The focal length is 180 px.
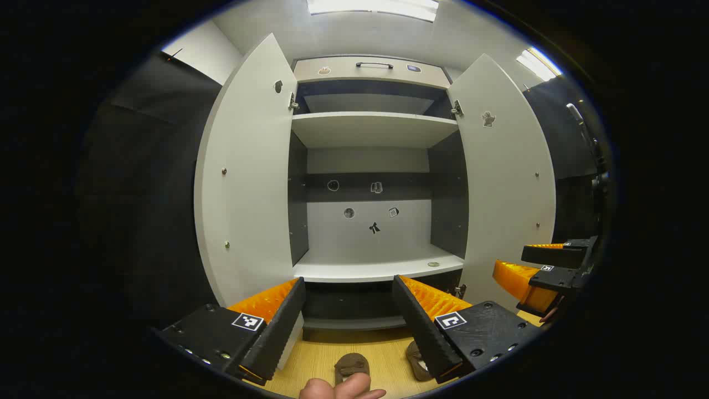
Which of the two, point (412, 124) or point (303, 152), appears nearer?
point (412, 124)

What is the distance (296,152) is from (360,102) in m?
0.337

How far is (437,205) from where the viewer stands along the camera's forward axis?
61.2 cm

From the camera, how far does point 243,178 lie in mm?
227

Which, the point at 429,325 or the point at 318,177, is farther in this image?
the point at 318,177

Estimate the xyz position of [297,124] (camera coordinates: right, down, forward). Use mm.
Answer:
(-163, -258, 449)

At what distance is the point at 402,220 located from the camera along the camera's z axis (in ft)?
2.178

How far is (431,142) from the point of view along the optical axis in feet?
1.930

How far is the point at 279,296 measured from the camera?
10.8cm

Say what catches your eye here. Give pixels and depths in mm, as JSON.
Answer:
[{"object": "main white shelf", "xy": [376, 270], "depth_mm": 439}]

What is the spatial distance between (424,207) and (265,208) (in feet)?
1.905

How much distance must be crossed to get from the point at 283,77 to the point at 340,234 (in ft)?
2.025

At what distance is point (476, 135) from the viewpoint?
1.150ft

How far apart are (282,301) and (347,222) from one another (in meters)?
0.561

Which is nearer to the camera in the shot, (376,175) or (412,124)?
(412,124)

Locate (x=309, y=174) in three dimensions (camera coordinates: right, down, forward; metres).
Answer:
(-0.171, -0.126, 0.665)

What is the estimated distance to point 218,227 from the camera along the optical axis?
16.5cm

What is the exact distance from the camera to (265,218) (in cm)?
29.8
